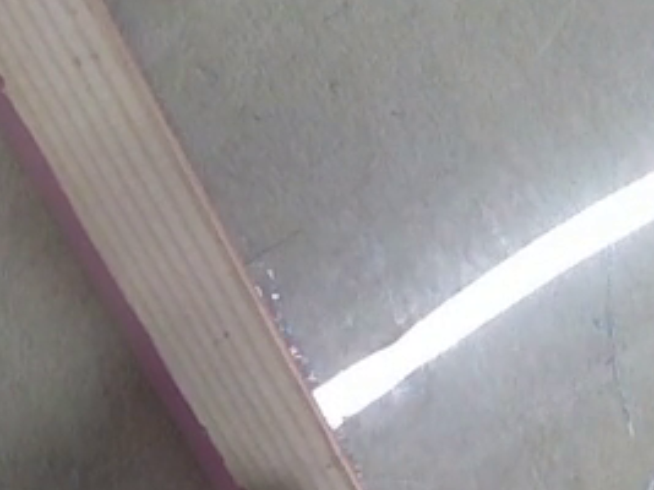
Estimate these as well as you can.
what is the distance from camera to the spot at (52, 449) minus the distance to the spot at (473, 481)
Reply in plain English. -33 millimetres.
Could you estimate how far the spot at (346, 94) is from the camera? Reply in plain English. I'd say 166 millimetres.
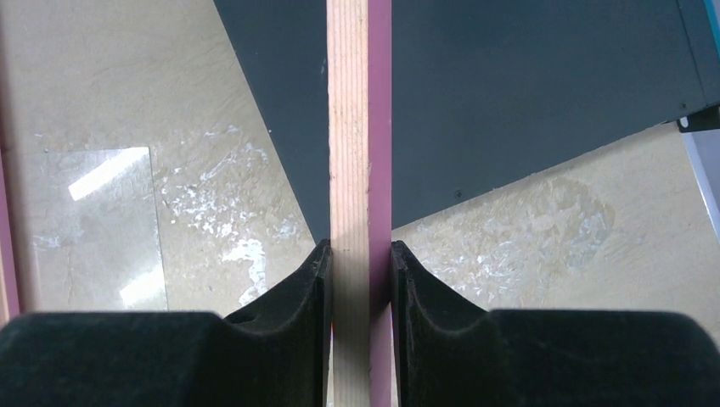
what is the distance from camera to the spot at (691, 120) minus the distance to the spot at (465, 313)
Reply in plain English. 190 millimetres.
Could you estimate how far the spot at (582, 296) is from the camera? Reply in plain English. I'd say 296 millimetres.
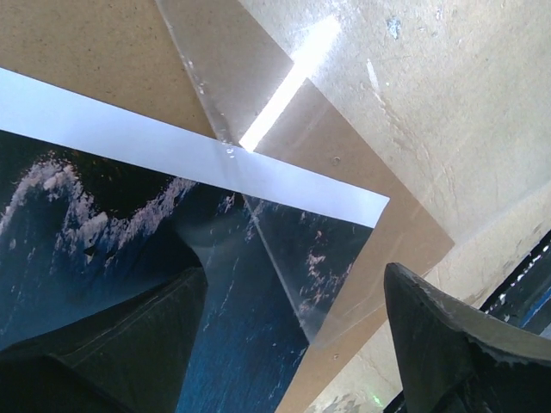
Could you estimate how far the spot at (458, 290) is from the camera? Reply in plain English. I'd say 251 millimetres.
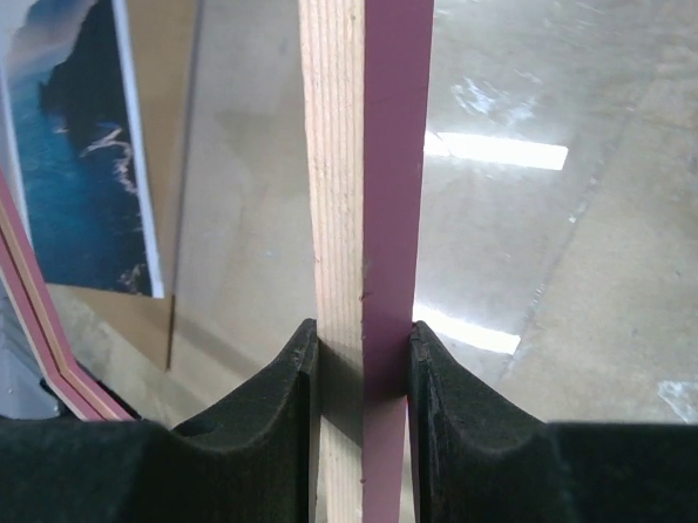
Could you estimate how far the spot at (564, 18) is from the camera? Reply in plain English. I'd say 220 millimetres.
